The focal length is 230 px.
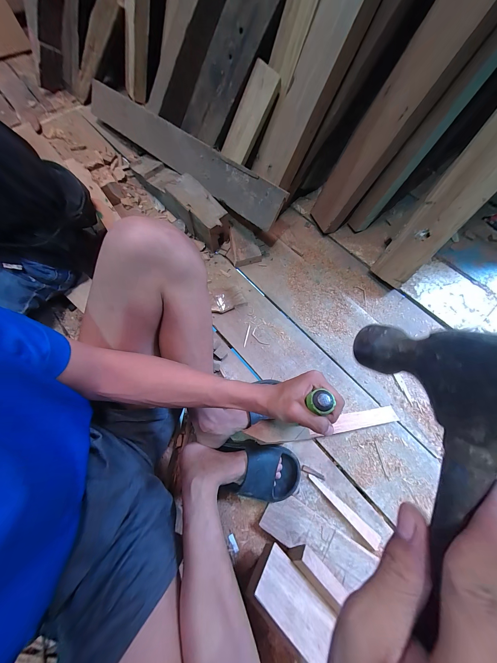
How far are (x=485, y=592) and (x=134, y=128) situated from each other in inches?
49.59

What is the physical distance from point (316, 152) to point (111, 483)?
900 millimetres

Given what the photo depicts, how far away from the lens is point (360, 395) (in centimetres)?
60.8

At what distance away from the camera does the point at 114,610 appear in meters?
0.297

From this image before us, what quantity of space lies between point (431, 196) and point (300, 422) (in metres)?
0.631

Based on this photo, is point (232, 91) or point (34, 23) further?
point (34, 23)

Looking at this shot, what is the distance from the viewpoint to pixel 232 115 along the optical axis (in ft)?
2.232

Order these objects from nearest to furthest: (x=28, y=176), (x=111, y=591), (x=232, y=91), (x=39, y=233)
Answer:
(x=111, y=591) < (x=28, y=176) < (x=39, y=233) < (x=232, y=91)

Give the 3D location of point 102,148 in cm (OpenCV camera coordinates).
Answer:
(-61.1, -76.6, 96.1)

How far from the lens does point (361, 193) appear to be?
0.648 m

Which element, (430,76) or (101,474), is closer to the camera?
(101,474)

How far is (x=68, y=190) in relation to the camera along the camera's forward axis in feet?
2.007

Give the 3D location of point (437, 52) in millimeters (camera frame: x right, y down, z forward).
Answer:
(356, -526, 431)

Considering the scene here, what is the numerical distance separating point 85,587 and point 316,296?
29.15 inches

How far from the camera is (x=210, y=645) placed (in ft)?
0.920

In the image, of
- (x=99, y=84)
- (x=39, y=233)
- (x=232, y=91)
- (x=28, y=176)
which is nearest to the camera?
(x=28, y=176)

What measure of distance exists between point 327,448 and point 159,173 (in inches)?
40.02

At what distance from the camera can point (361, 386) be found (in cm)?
61.9

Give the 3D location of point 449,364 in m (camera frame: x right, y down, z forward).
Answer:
(0.083, 0.013, 0.095)

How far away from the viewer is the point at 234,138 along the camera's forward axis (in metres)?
0.700

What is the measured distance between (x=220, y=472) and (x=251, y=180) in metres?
0.727

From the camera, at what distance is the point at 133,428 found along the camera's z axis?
404mm

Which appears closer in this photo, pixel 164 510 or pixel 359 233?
pixel 164 510
